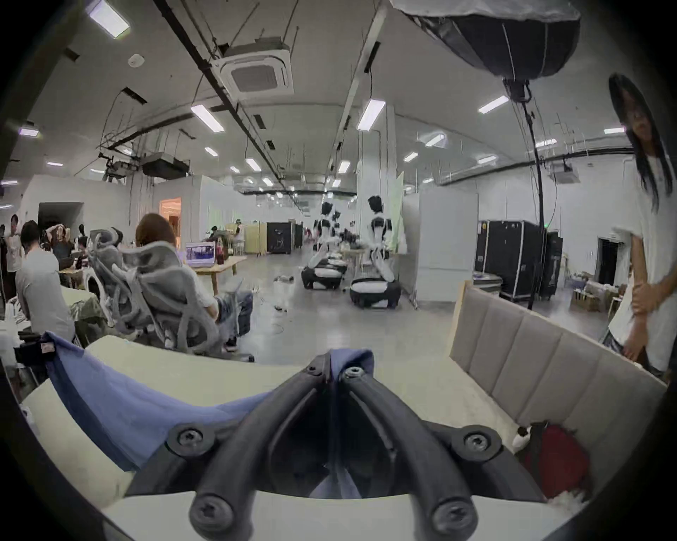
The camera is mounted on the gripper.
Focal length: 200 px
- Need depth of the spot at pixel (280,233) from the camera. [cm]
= 676.6
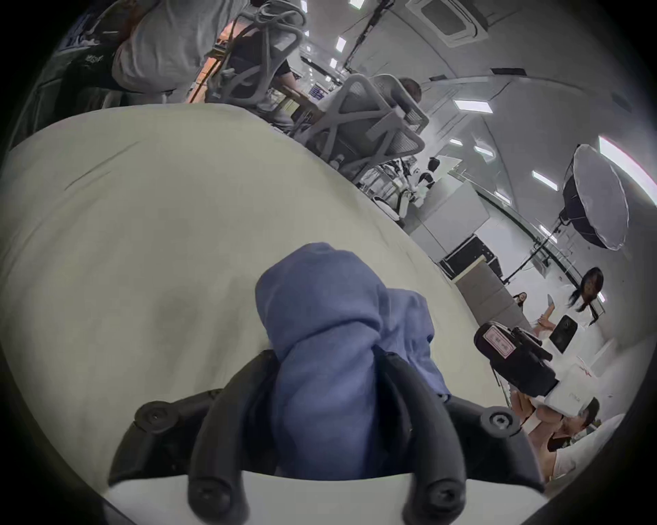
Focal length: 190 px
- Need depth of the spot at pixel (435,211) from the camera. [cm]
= 304.9
